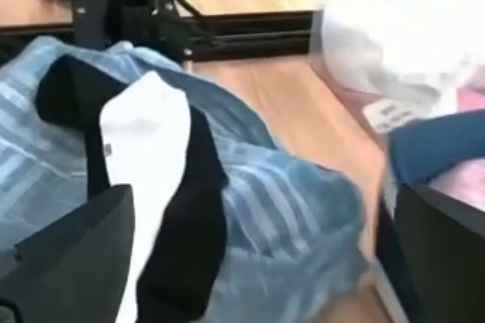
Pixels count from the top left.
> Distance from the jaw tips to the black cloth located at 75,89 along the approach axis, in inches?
9.2 inches.
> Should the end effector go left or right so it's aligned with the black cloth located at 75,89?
Left.
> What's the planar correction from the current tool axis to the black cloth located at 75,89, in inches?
Left: 4.6 inches / down: 1.8 inches.
